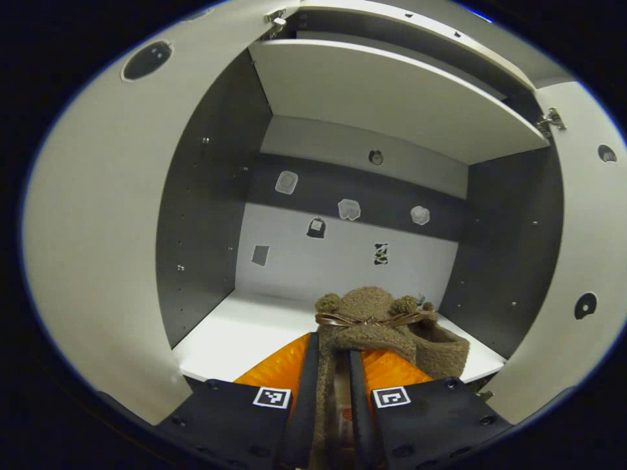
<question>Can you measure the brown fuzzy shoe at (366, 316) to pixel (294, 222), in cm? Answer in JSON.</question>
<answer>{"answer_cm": 29.3}</answer>
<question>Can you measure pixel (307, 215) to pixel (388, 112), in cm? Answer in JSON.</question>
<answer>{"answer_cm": 27.2}</answer>
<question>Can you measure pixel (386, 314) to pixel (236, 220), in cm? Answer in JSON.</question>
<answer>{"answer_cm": 31.5}</answer>
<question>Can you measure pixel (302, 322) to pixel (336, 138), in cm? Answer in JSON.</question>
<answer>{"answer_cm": 40.1}</answer>
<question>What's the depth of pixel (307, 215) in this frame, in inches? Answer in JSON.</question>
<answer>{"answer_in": 15.9}</answer>
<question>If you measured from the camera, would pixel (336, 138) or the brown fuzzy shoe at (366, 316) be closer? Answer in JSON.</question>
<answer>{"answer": "brown fuzzy shoe at (366, 316)"}</answer>
